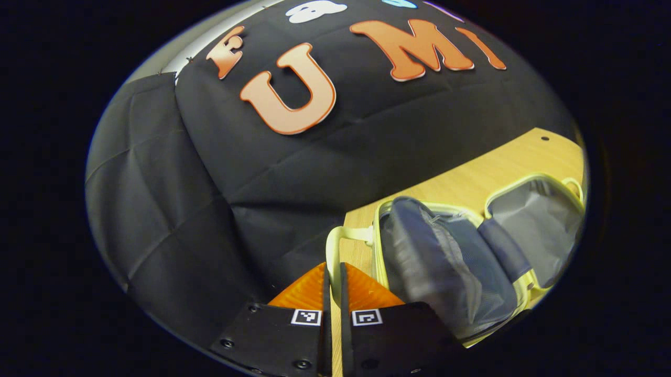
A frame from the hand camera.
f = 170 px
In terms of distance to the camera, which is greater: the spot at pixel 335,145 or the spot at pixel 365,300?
the spot at pixel 335,145
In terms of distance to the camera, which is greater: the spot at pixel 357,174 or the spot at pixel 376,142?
the spot at pixel 357,174
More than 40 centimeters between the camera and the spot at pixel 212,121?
yes
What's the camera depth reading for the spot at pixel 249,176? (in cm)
57.5 centimeters
